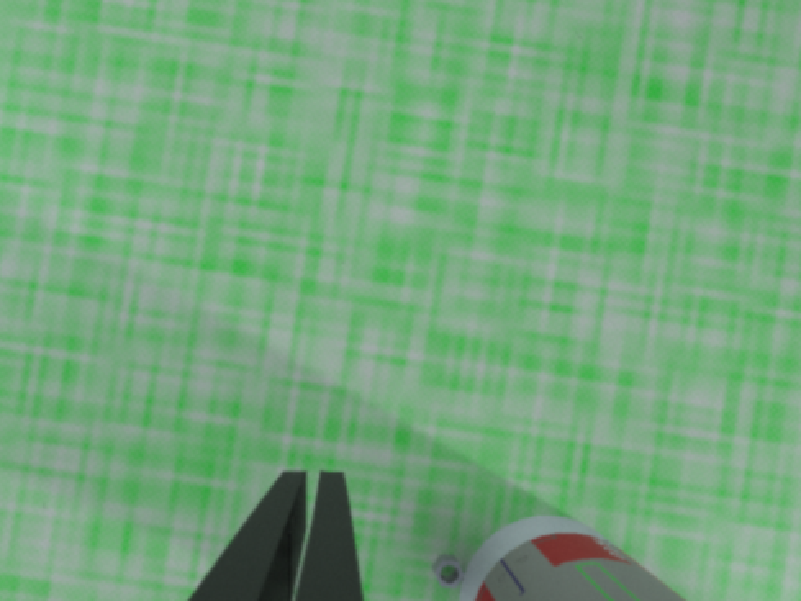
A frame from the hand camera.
Could you work out how far sideways the hand has to go to line up with the spot at (x=639, y=380)? Round it. Write numbers in words. -> right: twelve centimetres
How far apart are the fingertips and the nut? Round it. Write numbers in words. -> seven centimetres
would 2 centimetres of forward travel leave the gripper short of the spot at (x=639, y=380) -> yes
